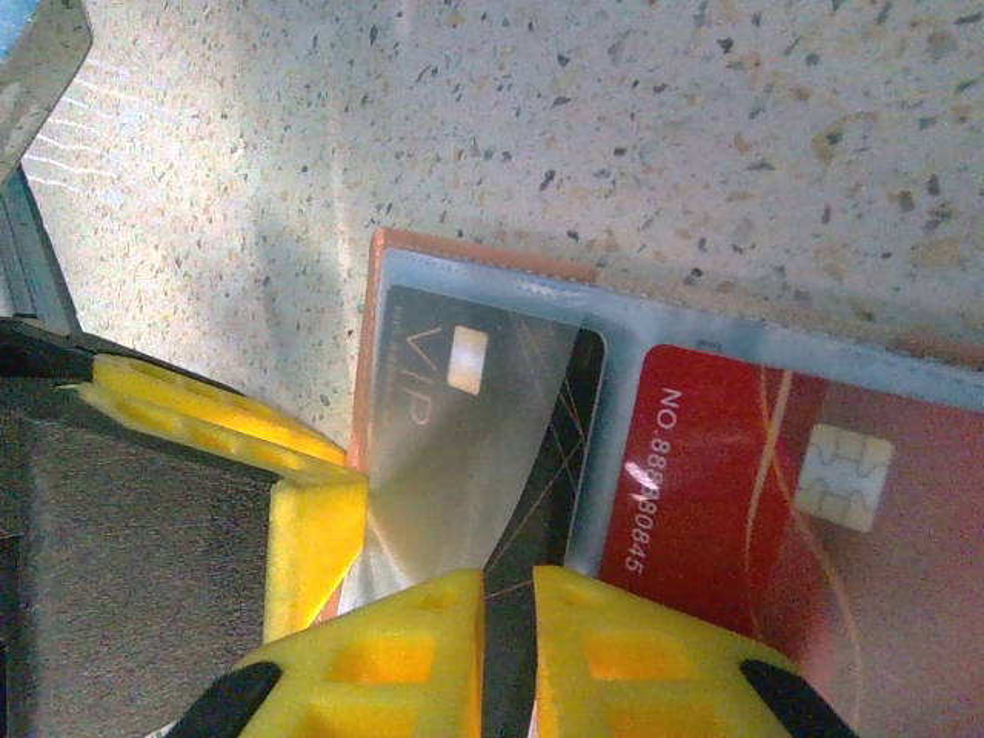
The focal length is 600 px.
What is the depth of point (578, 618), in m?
0.072
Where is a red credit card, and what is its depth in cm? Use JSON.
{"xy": [723, 423], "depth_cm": 8.0}
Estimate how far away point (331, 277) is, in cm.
15.7
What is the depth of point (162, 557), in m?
0.093
